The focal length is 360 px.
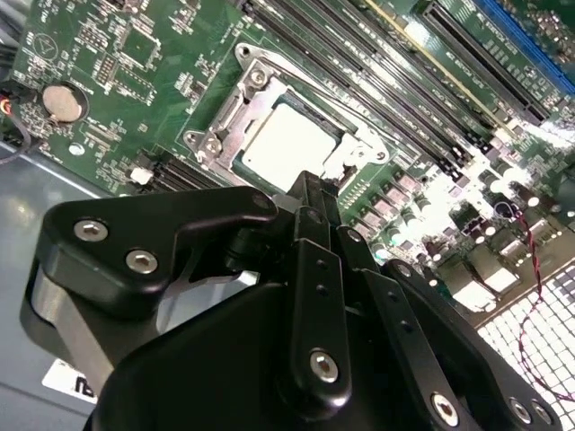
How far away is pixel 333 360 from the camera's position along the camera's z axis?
66 millimetres

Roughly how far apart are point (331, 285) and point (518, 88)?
0.532 ft

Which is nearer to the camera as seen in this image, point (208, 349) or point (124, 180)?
point (208, 349)

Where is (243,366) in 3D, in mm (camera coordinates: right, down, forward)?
(-8, 28, 65)

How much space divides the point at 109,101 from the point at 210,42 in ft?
0.218

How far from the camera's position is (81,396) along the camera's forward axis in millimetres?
136

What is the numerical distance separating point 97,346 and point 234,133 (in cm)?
14.7

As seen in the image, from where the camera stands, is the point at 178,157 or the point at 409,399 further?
the point at 178,157

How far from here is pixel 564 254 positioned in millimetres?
204

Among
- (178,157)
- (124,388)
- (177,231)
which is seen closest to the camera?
(124,388)

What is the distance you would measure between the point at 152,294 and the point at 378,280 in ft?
0.198

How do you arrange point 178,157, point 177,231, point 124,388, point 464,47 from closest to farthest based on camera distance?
point 124,388
point 177,231
point 464,47
point 178,157

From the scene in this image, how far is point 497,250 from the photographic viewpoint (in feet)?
0.735

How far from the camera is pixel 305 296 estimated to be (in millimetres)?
79

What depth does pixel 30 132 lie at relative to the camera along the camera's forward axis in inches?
8.03

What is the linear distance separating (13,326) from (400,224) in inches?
8.13

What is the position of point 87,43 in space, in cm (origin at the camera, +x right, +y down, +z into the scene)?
(-10.2, -8.7, 18.0)

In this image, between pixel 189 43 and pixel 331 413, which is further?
pixel 189 43

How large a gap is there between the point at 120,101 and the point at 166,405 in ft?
0.600

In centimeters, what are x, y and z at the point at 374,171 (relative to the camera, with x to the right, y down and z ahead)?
(5.2, -2.5, 21.2)

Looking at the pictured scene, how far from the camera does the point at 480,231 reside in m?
0.223

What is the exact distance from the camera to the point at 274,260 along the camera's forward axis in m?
0.113

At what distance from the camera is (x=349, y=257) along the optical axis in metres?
0.112
